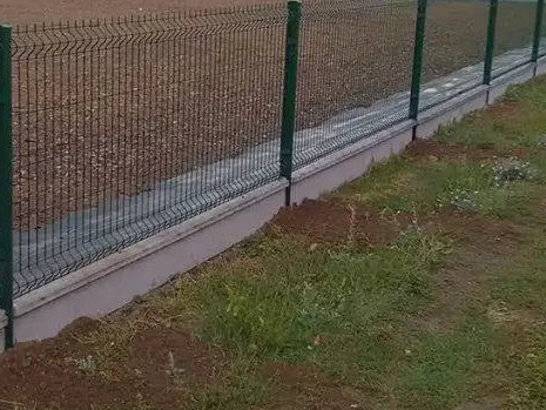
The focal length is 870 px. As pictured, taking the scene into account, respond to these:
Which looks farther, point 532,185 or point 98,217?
point 532,185

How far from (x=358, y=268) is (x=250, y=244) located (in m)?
0.74

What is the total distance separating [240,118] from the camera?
822 centimetres

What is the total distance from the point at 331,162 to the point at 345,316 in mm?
2415

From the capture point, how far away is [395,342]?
15.1 feet

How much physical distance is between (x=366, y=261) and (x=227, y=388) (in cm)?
182

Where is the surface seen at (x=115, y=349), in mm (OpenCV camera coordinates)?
(-743, 682, 4126)

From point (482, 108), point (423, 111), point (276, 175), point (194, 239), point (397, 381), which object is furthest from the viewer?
point (482, 108)

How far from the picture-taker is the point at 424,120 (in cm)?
901

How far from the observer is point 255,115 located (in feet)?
25.8

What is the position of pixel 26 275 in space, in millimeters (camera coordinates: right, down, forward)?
(-1175, 342, 4096)

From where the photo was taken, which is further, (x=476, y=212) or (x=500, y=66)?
(x=500, y=66)

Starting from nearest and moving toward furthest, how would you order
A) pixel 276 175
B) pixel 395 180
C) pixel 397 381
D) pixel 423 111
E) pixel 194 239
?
pixel 397 381
pixel 194 239
pixel 276 175
pixel 395 180
pixel 423 111

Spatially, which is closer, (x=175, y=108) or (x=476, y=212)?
(x=476, y=212)

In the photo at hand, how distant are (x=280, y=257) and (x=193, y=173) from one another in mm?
908

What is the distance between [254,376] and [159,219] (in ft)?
4.30

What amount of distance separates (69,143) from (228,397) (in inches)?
144

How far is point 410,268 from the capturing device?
550 cm

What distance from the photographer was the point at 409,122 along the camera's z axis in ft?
28.3

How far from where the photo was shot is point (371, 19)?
8.35 meters

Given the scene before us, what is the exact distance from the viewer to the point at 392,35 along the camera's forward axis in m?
9.03

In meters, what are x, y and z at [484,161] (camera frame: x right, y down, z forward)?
(1.91, -0.41, 8.35)

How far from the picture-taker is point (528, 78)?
13.0 meters
